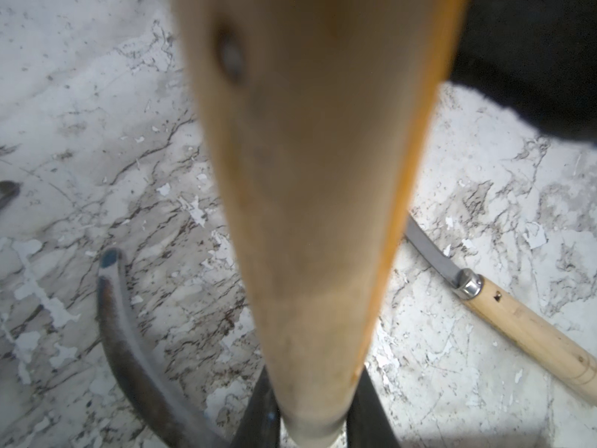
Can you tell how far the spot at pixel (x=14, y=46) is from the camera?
It's about 14.2 centimeters away.
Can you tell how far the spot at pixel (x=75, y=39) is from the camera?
It's about 15.2 centimeters away.
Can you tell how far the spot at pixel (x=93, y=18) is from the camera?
It's about 15.8 centimeters away.
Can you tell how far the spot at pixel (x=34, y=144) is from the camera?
It's about 13.1 centimeters away.
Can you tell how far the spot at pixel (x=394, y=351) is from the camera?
It's about 14.7 centimeters away.
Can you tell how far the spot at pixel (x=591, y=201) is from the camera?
It's about 23.0 centimeters away.
